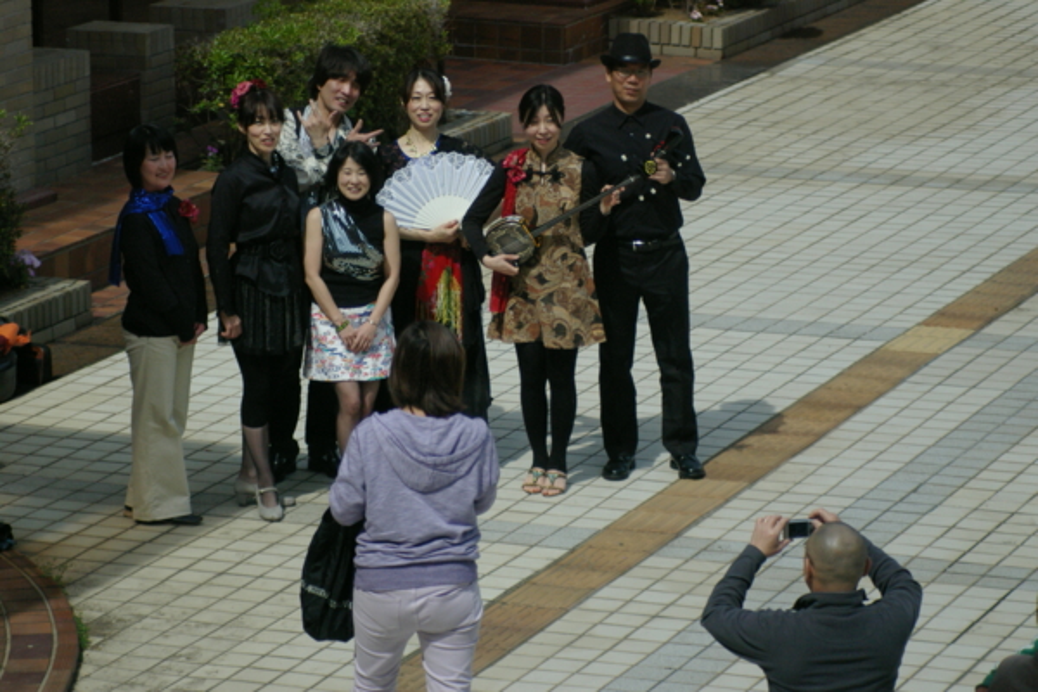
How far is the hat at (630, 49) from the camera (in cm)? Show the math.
Opposite edges: (601, 62), (660, 60)
Actual span: about 23.8 cm
Span in pixels = sqrt((660 - 601)^2 + (62 - 60)^2) = 59 px
Focal length: about 4290 px
Depth = focal length * actual span / span in pixels = 4290 * 23.8 / 59 = 1730.5 cm
